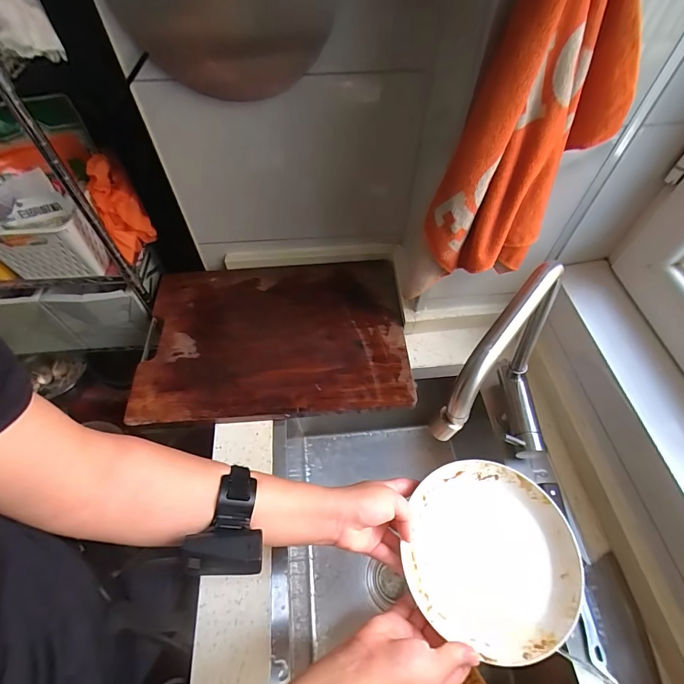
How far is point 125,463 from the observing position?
33.5 cm

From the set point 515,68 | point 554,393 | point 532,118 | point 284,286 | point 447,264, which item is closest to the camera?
point 515,68

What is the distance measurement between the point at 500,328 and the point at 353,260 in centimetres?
51.0

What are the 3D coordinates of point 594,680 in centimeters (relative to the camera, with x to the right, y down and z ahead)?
(35.3, 47.5, 52.2)

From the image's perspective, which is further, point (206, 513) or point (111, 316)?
point (111, 316)

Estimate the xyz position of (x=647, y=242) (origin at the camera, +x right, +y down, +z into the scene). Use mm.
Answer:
(447, -145, 545)

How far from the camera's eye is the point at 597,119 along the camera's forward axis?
395 mm

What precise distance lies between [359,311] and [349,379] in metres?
0.147

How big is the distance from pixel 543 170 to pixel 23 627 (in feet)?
2.039

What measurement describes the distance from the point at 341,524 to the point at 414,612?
0.466 feet

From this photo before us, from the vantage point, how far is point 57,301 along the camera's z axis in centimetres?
73.0

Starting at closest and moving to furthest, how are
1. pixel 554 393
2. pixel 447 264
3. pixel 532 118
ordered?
pixel 532 118 < pixel 447 264 < pixel 554 393

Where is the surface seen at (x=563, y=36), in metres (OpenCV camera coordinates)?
(0.199, -0.274, 0.335)

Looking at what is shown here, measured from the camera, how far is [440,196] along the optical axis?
18.07 inches

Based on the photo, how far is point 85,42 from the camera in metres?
0.490

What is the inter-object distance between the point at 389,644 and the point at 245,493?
0.644ft

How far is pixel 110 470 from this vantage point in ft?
1.066

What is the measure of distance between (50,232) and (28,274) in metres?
0.144

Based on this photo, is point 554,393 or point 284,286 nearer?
point 554,393

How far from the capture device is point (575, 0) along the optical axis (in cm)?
31.5

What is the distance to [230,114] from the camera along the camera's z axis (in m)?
0.612

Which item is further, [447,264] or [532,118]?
[447,264]

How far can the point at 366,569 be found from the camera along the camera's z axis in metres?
0.691
